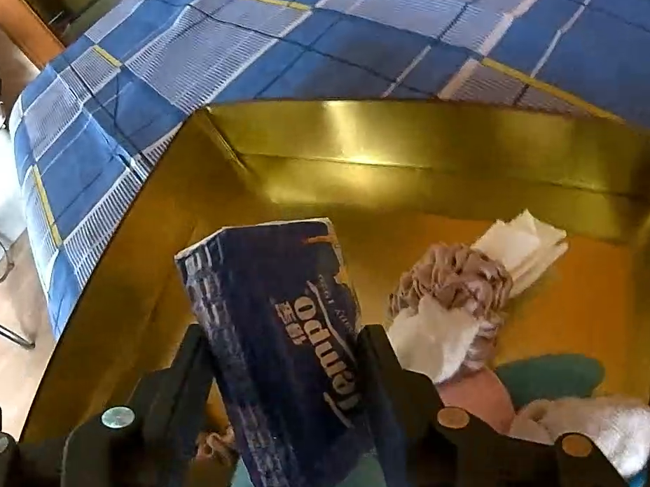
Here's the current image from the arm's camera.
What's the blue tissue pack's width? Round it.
4 cm.
